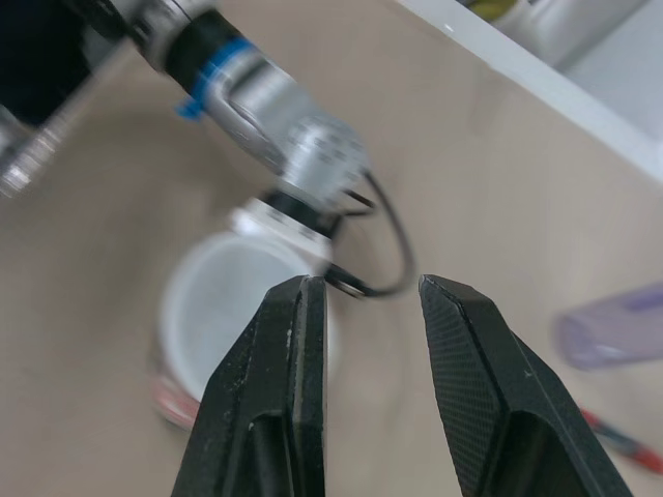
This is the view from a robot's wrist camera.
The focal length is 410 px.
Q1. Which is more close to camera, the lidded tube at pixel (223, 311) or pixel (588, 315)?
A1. the lidded tube at pixel (223, 311)

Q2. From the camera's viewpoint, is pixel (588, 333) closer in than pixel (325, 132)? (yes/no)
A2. no

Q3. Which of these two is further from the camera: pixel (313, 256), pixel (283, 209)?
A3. pixel (283, 209)

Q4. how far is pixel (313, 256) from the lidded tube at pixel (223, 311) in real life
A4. 78 mm

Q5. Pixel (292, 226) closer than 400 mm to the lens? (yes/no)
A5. yes

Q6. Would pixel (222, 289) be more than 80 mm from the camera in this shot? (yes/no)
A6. yes

